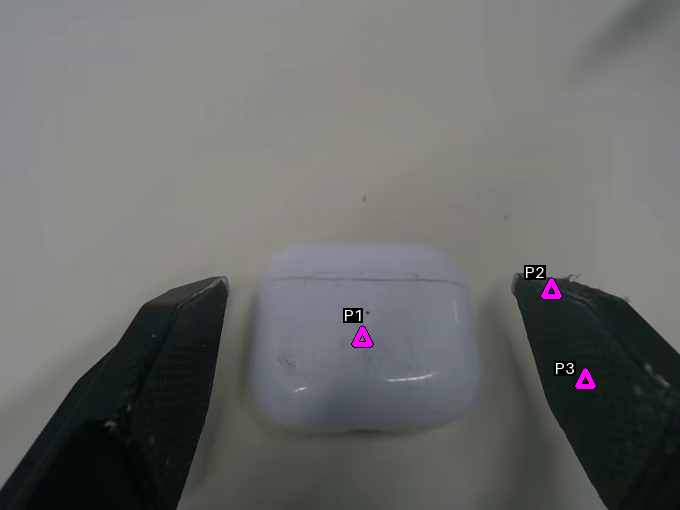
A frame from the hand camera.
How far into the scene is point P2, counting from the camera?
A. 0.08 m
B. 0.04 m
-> A
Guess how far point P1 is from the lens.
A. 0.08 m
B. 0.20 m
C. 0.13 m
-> A
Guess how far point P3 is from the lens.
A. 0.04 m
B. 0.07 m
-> B
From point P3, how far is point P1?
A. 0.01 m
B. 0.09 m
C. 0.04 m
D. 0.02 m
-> C
